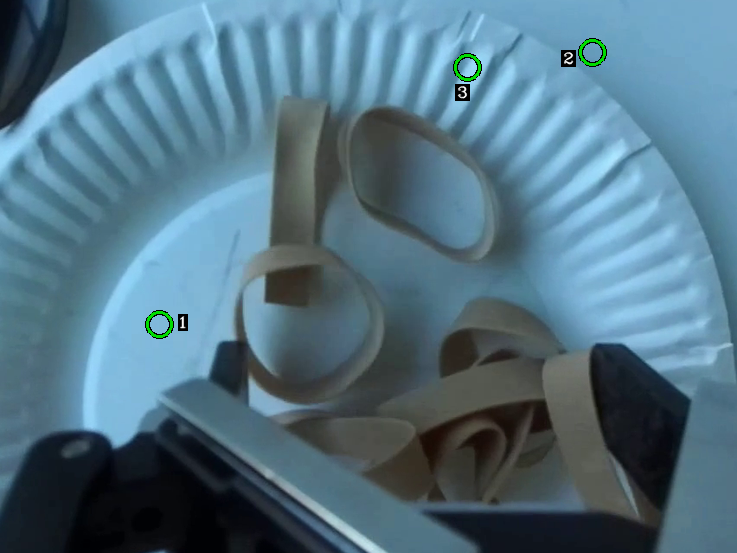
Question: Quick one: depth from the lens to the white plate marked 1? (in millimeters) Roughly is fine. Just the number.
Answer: 178

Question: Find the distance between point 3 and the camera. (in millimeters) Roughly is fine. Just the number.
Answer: 174

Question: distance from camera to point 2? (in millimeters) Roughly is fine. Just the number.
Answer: 190

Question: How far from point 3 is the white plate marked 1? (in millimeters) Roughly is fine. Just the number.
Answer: 111

